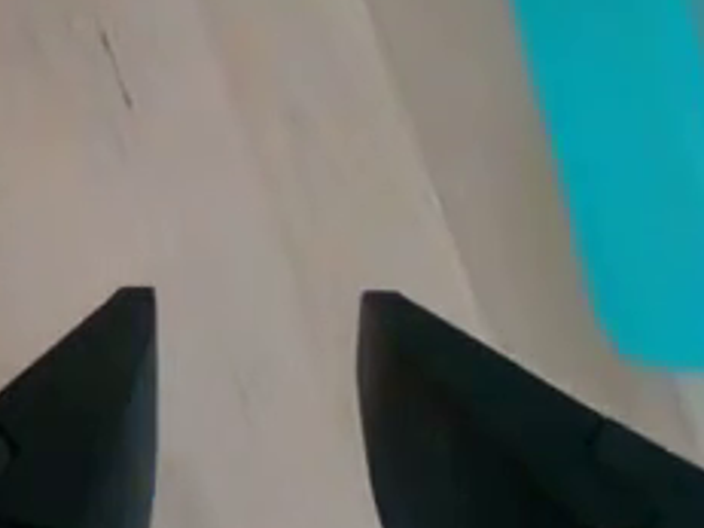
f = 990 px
The range from the camera to pixel <120, 355> is 8.5 cm.
The distance between the lens and pixel <156, 1> is 25.3 cm.
The camera sees pixel <452, 495> at a depth of 8.5 cm.
Looking through the camera, pixel <224, 224> is about 24.9 cm away.
Of the two, pixel <510, 459> and pixel <507, 126>, the farther is pixel <507, 126>.
Pixel <589, 517> has a depth from the camera of 6.7 cm.
The 3D distance between pixel <224, 224> and pixel <510, 459> comes to 18.2 cm.
